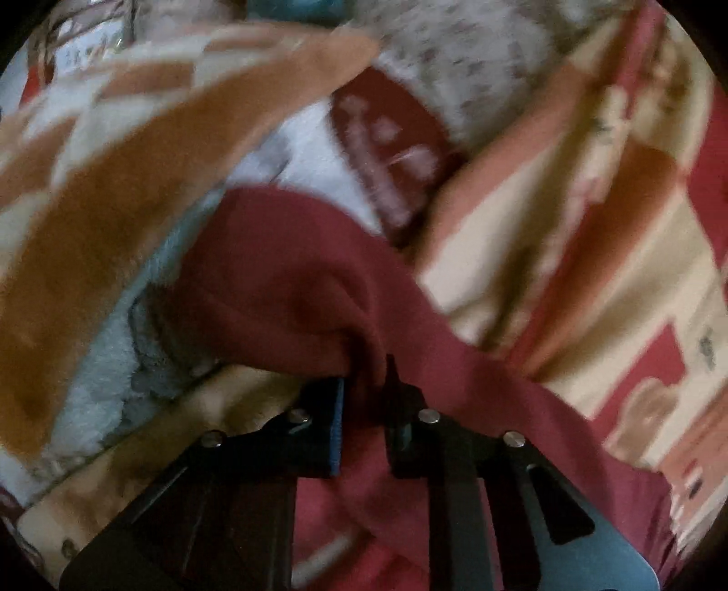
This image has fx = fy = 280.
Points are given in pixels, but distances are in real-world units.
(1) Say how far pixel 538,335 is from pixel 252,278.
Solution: 0.165 metres
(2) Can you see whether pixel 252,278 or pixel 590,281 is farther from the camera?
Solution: pixel 590,281
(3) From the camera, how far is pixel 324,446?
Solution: 0.066 metres
